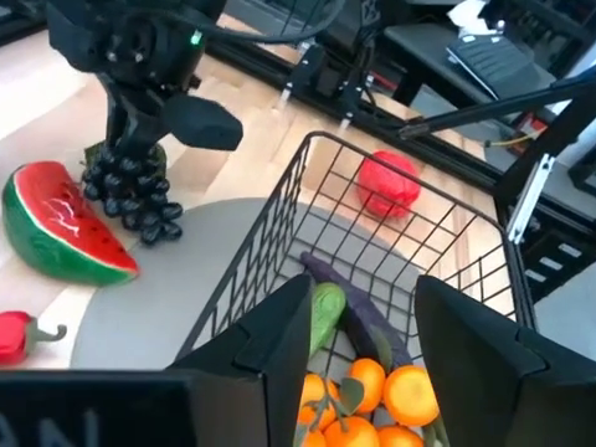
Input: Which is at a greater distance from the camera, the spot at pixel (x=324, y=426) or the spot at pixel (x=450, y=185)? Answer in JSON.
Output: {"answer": "spot at pixel (x=450, y=185)"}
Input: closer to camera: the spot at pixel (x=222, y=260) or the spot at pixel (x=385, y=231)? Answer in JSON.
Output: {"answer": "spot at pixel (x=222, y=260)"}
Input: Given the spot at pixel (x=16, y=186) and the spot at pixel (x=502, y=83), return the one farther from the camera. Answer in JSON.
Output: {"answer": "spot at pixel (x=502, y=83)"}
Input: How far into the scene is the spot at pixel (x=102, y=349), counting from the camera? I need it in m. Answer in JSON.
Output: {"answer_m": 0.318}
